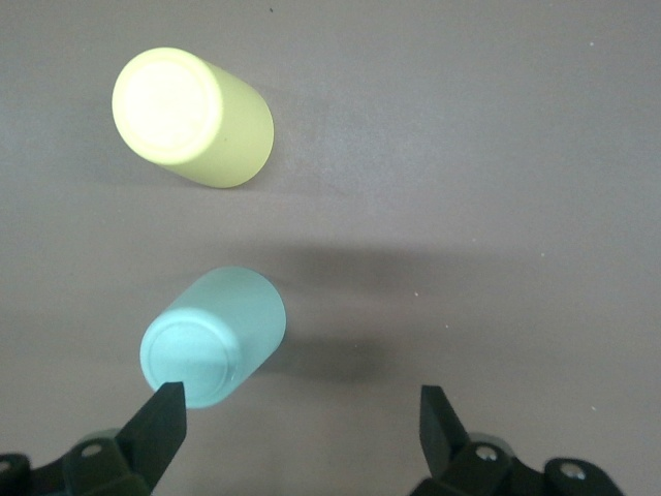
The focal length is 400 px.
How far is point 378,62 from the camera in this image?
0.265 m

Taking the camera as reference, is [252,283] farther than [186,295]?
Yes

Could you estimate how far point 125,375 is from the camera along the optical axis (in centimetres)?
30.1

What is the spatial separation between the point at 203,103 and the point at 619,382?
0.326 meters

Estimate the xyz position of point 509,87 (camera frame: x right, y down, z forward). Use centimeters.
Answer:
(11.7, -10.7, 26.2)

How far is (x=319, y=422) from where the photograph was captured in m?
0.297

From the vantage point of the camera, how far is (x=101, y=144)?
28.2cm

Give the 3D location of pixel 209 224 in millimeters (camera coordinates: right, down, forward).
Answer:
(-88, -18, 285)

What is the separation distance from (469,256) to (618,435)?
6.72 inches

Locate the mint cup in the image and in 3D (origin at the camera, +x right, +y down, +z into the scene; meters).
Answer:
[214, 350], at (-0.062, 0.053, 0.208)

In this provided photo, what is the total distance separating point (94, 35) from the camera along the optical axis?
0.273 m

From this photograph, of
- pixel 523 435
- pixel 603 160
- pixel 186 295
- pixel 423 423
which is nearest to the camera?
pixel 423 423

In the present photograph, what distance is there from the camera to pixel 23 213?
291mm

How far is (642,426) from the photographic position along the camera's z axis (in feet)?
0.932

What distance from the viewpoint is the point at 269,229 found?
283 mm

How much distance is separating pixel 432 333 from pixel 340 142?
14.9 centimetres

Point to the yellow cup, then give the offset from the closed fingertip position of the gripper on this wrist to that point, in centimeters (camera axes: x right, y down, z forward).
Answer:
[193, 116], offset (-5.7, -12.5, 3.1)

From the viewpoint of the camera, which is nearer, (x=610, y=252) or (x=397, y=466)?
(x=610, y=252)

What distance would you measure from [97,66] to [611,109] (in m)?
0.350
